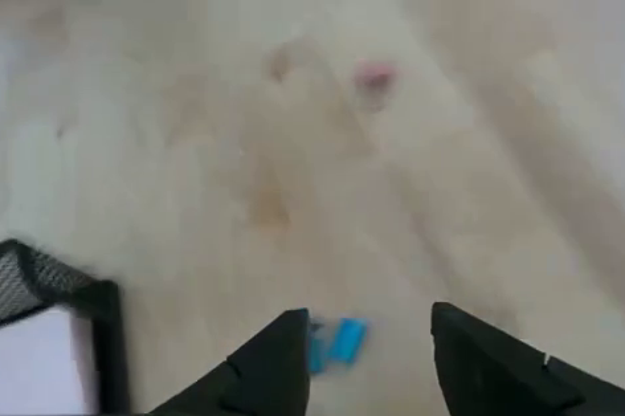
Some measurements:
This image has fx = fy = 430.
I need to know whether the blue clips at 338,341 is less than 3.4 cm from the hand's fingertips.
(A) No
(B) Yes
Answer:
(A)
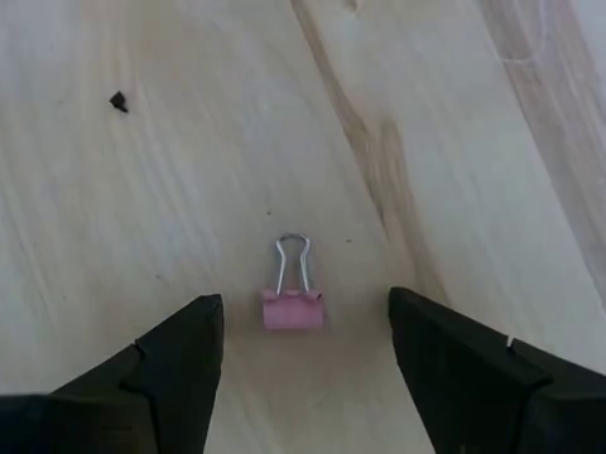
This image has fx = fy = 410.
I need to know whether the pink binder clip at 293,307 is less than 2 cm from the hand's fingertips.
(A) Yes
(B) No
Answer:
(A)
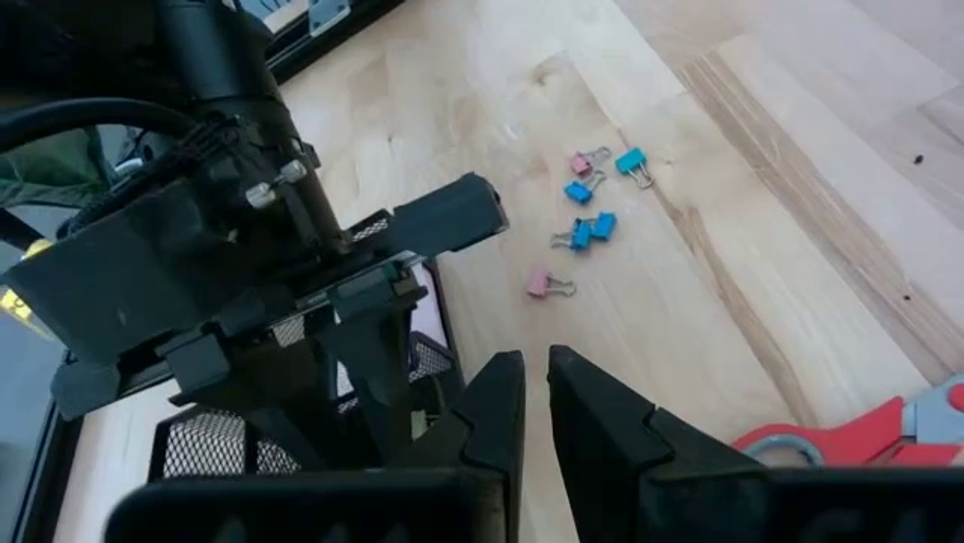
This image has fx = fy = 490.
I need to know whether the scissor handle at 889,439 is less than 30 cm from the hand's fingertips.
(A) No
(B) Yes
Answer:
(B)
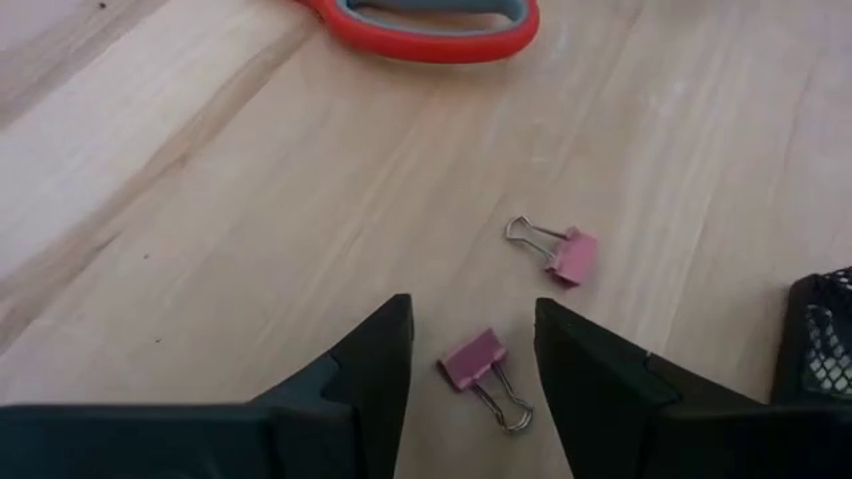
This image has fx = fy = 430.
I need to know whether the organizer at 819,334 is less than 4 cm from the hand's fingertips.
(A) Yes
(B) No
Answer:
(B)
